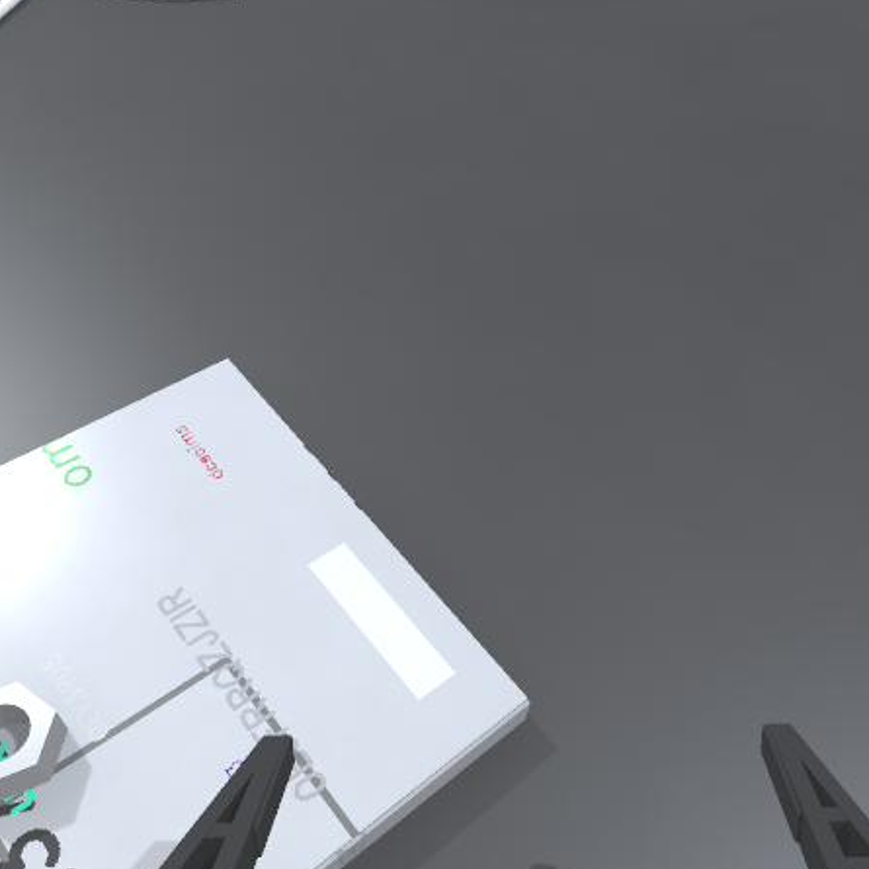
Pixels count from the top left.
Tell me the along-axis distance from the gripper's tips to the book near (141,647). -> ~5.6 centimeters.
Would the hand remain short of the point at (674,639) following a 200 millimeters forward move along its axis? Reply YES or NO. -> NO.
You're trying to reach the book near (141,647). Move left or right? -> Left.
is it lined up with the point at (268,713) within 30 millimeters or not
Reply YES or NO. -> NO.
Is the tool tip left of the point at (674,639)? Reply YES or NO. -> YES.
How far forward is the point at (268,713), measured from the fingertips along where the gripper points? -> ~4.6 centimeters.
